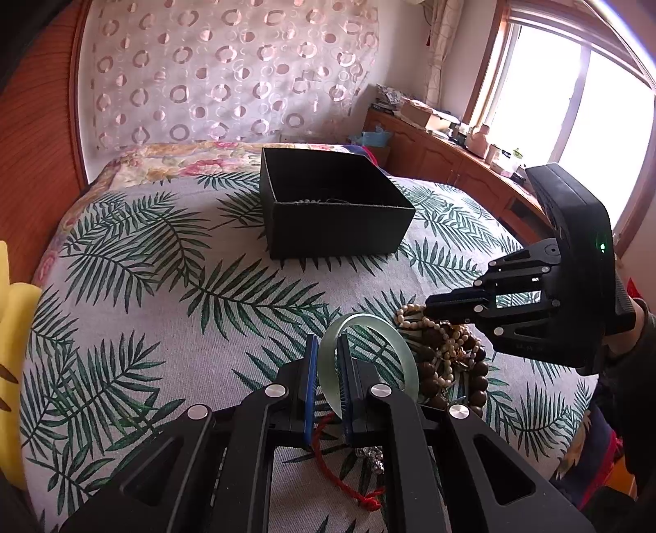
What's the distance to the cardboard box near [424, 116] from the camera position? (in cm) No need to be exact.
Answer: 142 cm
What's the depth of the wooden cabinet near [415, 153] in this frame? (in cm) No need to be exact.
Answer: 158 cm
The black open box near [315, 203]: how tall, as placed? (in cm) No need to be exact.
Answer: 6 cm
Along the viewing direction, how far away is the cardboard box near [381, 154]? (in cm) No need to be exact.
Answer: 176 cm
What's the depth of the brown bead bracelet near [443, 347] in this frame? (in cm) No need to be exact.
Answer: 17 cm
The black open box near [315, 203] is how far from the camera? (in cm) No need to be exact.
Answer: 18 cm
